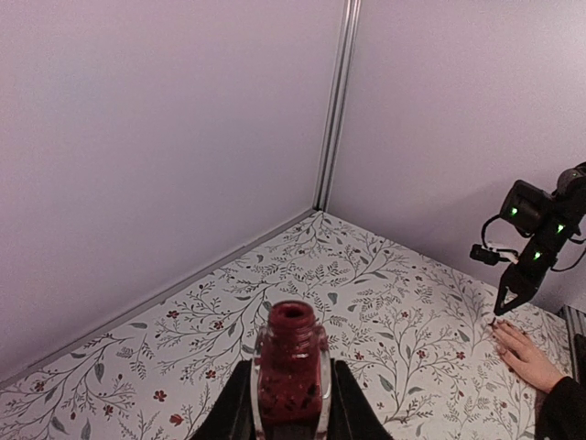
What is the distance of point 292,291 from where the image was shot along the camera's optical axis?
0.538 m

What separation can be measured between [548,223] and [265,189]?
0.543m

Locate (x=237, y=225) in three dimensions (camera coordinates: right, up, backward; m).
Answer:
(-0.108, -0.020, -0.635)

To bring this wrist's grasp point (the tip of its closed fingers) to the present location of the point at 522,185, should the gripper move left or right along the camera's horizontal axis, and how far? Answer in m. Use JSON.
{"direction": "right", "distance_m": 0.349}

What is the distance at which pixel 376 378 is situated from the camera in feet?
1.279

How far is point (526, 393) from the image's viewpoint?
348 millimetres

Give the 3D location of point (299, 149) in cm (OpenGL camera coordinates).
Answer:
(2.3, 15.4, -71.9)

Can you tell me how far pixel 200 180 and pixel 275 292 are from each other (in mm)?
231

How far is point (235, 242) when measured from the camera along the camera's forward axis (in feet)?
2.130

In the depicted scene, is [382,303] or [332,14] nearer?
[382,303]

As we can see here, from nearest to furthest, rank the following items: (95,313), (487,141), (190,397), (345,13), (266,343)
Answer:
(266,343), (190,397), (95,313), (487,141), (345,13)

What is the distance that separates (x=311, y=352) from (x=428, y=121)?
69.1 centimetres

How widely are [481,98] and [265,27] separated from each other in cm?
46.6

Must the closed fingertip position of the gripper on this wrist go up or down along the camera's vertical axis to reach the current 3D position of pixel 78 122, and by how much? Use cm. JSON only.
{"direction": "up", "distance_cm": 16.2}

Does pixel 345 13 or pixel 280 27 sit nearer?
pixel 280 27

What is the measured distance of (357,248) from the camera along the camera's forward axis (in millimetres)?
684

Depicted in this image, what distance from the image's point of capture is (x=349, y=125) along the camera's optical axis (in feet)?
2.499

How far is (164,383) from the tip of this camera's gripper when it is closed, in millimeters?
337

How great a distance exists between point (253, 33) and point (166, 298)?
0.465 meters

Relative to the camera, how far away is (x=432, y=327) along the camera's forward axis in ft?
1.591

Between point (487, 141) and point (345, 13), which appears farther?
point (345, 13)

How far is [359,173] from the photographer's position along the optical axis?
0.788 metres

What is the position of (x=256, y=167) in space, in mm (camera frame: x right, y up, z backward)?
(-66, 97, -613)

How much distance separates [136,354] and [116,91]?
0.349 metres

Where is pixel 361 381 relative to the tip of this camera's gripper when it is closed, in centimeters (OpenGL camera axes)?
(9.8, -17.6, -28.9)

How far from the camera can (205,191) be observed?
0.523 m

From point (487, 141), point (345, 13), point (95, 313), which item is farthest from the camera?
point (345, 13)
